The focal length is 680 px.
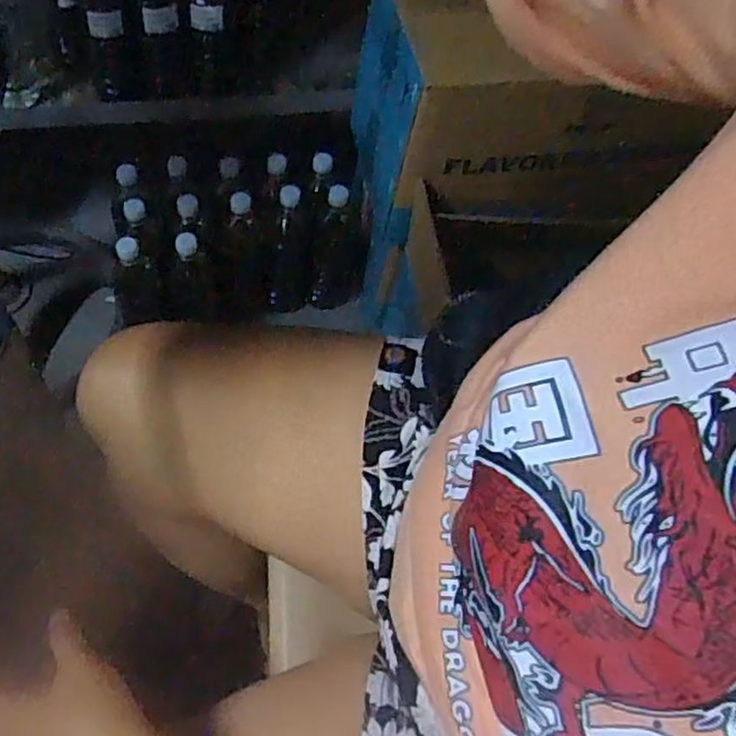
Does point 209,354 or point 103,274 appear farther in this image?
point 103,274

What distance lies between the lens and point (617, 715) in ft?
0.784

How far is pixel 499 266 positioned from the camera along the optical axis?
0.855m

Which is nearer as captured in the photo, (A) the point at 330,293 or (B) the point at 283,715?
(B) the point at 283,715

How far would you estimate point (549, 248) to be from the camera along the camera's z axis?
0.848m

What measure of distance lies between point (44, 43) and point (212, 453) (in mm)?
733

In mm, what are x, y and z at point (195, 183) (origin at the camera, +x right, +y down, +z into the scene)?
(-289, -310, 1071)

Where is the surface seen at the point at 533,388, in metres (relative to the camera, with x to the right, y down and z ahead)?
(0.058, 0.006, 0.262)

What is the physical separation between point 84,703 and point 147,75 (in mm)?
858

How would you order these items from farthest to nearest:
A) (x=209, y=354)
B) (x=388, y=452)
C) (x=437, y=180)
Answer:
(x=437, y=180) → (x=209, y=354) → (x=388, y=452)

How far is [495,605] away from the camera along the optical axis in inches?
10.33

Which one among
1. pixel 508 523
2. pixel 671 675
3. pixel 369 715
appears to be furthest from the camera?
pixel 369 715

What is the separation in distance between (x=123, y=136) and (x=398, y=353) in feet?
2.451

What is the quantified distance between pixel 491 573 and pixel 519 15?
208 mm

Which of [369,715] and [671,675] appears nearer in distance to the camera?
[671,675]

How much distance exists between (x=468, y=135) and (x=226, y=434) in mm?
506

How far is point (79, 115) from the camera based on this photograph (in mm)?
968

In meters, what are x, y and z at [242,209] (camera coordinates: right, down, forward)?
(-0.189, -0.238, 0.971)

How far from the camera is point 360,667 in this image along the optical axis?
1.530 feet

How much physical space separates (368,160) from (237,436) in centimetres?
67.8

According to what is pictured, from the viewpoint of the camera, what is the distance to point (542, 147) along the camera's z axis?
2.766 feet

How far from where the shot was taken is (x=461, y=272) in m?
0.856

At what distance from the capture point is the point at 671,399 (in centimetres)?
24.5
